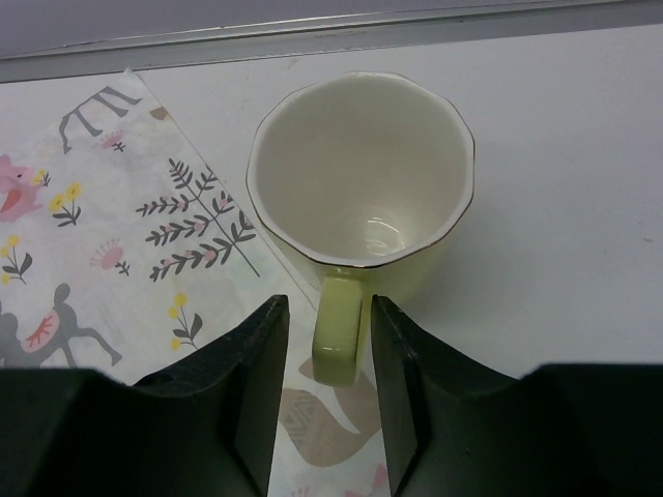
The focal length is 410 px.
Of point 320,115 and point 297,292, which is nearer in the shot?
point 320,115

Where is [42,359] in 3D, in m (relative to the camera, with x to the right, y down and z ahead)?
(-0.175, 0.070, 0.248)

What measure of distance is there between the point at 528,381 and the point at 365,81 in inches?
5.74

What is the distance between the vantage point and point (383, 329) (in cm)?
11.1

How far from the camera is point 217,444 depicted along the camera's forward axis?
0.062 meters

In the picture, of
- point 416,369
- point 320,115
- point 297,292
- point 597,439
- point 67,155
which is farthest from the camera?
point 67,155

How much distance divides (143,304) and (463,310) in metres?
0.194

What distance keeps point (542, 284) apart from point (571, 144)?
0.099 meters

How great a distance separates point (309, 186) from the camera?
0.584 ft

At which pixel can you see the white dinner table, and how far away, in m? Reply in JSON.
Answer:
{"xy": [559, 156], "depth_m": 0.258}

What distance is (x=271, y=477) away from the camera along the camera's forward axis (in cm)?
21.1

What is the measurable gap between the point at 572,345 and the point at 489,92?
175mm

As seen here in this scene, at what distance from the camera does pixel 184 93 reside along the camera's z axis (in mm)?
320

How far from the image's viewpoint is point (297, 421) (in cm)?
21.9

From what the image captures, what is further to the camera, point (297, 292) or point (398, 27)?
point (398, 27)

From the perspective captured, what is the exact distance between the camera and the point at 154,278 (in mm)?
260

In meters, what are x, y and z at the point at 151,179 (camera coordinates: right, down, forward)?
(-0.126, -0.048, 0.290)

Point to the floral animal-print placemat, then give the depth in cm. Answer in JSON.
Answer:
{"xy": [124, 217], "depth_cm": 27.9}

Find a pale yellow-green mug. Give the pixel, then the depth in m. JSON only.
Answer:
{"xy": [363, 176], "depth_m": 0.189}

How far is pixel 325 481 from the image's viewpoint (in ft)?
0.679
